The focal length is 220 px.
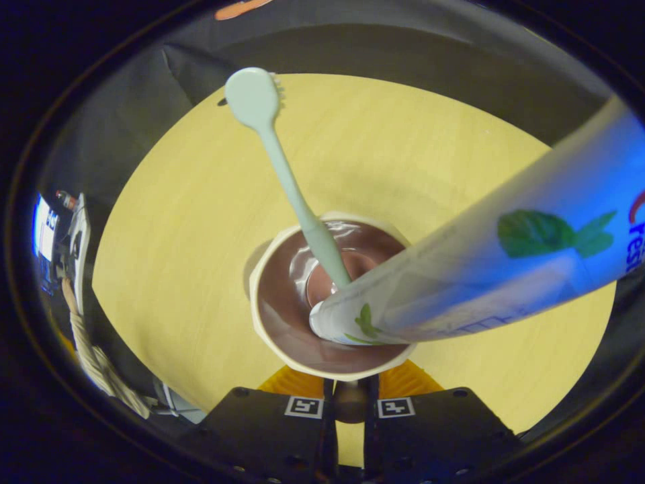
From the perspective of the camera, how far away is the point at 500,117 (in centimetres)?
22.4

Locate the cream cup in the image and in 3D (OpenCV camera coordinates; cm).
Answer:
(285, 316), at (-1.9, 3.9, 9.6)

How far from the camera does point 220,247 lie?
24.1cm

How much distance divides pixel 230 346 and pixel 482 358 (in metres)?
0.289

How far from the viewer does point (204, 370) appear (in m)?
0.204

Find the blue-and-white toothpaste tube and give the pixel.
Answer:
(513,249)

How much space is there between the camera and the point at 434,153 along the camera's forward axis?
228 millimetres

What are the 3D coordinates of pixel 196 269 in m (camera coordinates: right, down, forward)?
(-0.162, 0.038, 0.239)

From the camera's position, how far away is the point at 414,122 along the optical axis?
0.808 feet

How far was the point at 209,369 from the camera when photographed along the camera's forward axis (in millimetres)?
203

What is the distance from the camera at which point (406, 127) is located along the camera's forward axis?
24.5cm

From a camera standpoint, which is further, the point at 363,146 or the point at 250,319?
the point at 363,146

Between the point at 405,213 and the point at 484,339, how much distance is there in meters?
0.186

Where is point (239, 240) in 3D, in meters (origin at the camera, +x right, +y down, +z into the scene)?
(-0.097, -0.003, 0.238)

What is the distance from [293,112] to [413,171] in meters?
0.220

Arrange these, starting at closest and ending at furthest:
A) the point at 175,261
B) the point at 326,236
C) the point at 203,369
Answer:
1. the point at 326,236
2. the point at 203,369
3. the point at 175,261

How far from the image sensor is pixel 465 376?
15.3cm

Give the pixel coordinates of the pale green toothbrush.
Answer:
(285, 175)

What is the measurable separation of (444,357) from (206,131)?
53.8 cm

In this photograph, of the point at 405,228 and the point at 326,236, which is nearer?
the point at 326,236
